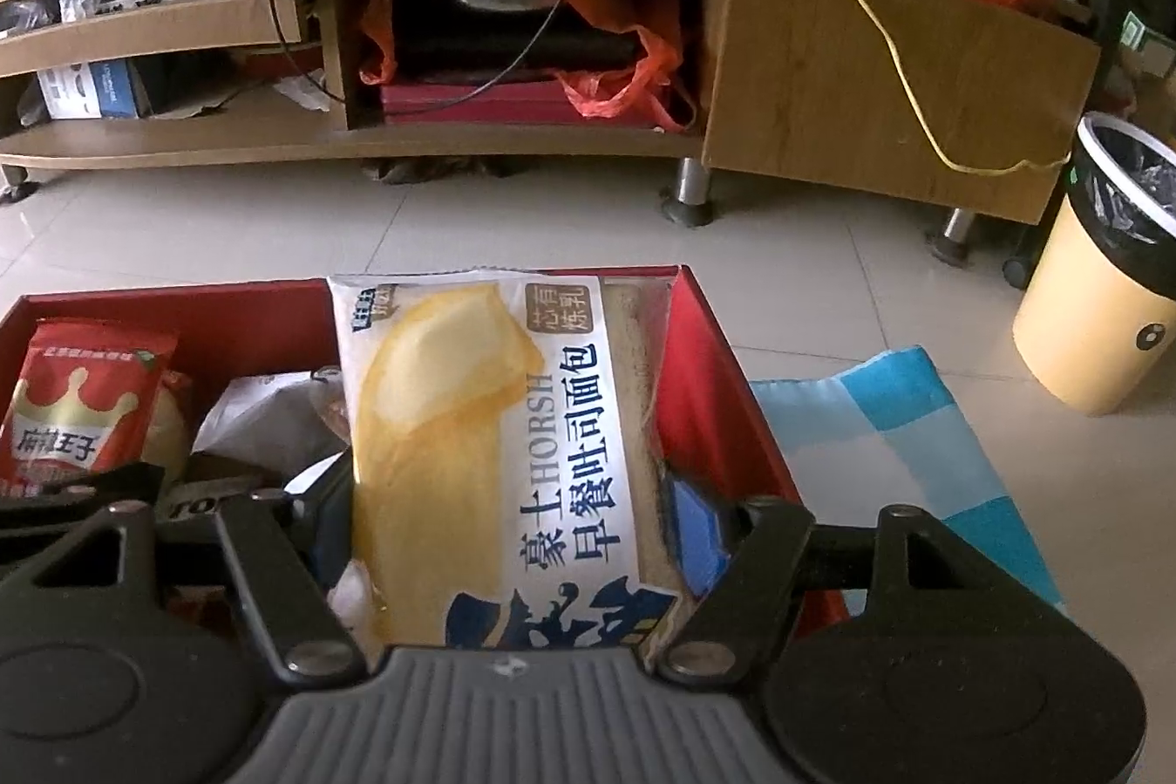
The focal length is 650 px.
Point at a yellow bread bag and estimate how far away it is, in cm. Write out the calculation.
Pixel: (501, 395)
Edges: (354, 470), (650, 450)
Apparent span = √((650 − 354)² + (470 − 450)²) = 297 px
True span ≈ 6.0 cm
Distance = focal length × true span / apparent span = 650 × 6.0 / 297 = 13.1 cm
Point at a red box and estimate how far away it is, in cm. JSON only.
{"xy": [234, 328], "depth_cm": 23.4}
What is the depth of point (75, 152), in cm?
75.2
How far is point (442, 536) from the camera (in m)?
0.121
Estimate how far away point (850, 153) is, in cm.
58.3
